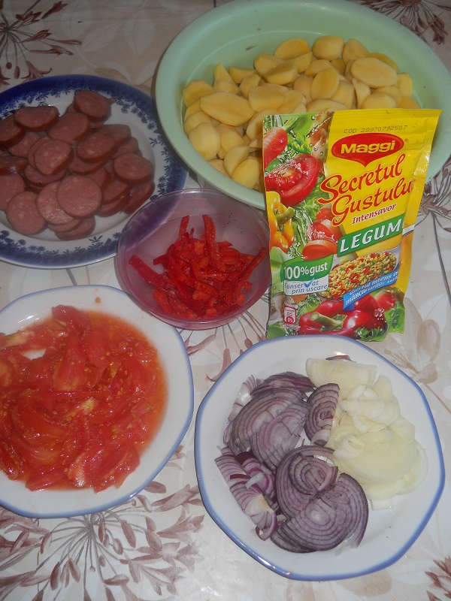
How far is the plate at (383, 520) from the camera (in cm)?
54.8
